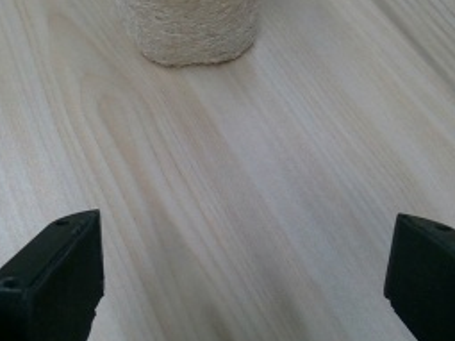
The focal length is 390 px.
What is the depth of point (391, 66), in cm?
17.1
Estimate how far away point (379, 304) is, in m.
0.14
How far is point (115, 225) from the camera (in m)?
0.15
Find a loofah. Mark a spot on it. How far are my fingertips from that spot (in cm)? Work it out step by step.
Where the fingertips would meet: pixel (237, 225), depth ≈ 11.2 cm
Loofah: pixel (190, 25), depth ≈ 14.8 cm
Ahead = object depth - fingertip depth = 14.8 - 11.2 = 3.6 cm
Right of the fingertips ≈ -1.5 cm
Down from the fingertips ≈ -7.5 cm
Total distance = √(ahead² + right² + down²) = √(3.6² + (-1.5)² + (-7.5)²) = 8.5 cm
